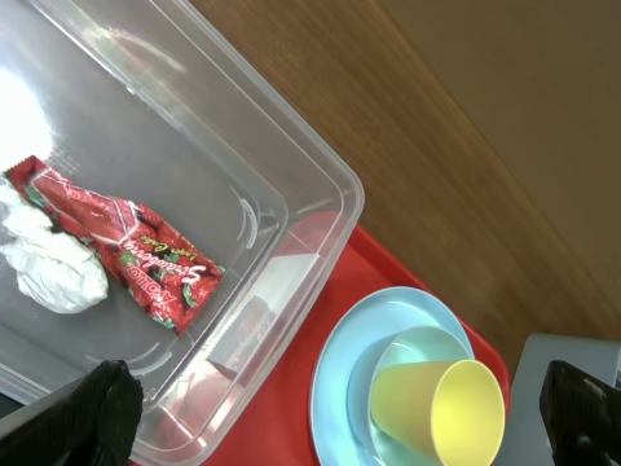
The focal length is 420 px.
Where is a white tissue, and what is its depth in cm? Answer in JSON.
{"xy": [62, 278], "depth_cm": 22.4}
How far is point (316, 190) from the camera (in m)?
0.29
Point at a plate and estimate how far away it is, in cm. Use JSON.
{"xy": [399, 308], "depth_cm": 38.5}
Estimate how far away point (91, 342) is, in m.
0.26
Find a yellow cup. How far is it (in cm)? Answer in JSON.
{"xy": [436, 399], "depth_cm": 29.9}
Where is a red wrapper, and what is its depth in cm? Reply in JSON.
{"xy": [168, 276], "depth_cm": 27.4}
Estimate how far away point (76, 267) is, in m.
0.23
